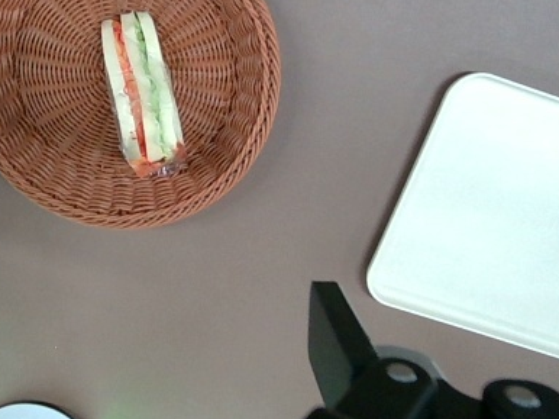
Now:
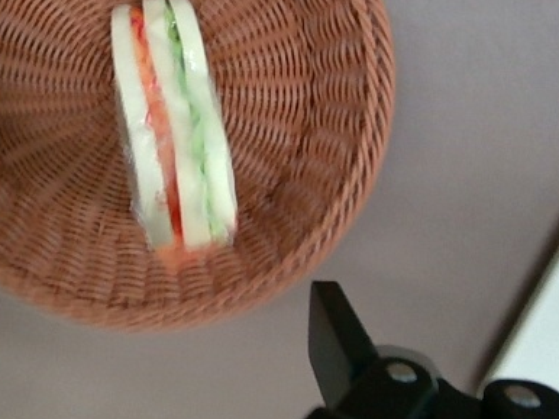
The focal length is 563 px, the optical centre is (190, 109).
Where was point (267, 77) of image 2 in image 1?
[204, 61]
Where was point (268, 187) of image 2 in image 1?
[211, 134]
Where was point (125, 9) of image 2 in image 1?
[109, 22]
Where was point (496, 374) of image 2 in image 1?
[377, 258]
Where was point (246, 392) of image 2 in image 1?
[208, 279]
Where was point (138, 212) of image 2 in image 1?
[121, 146]
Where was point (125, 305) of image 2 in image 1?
[119, 214]
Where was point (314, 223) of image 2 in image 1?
[237, 154]
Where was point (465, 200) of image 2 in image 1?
[346, 138]
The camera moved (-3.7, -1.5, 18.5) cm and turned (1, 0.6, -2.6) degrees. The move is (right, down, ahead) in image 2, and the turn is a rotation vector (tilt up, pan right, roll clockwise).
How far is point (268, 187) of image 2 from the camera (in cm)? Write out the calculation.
Same point in image 1: (211, 134)
Lens distortion: small
Without the rotation = (211, 134) rotated by (-1, -0.6, 2.6) degrees = (204, 145)
Shift in x = 204 − 268 = -64 px
Pixels from centre = 204 − 190 = 14 px
Depth = (focal length × move right − pixels from centre × move ahead) / shift = (563 × (-3.7) − 14 × 18.5) / (-64) = (-2083.1 − 259) / (-64) = -2342.1 / (-64) = 36.6 cm
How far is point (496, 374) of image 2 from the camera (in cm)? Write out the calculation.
Same point in image 1: (377, 258)
Lens distortion: small
Without the rotation = (377, 258) rotated by (-1, -0.6, 2.6) degrees = (364, 276)
Shift in x = 364 − 496 = -132 px
Pixels from centre = 364 − 190 = 174 px
Depth = (focal length × move right − pixels from centre × move ahead) / shift = (563 × (-3.7) − 174 × 18.5) / (-132) = (-2083.1 − 3219) / (-132) = -5302.1 / (-132) = 40.2 cm
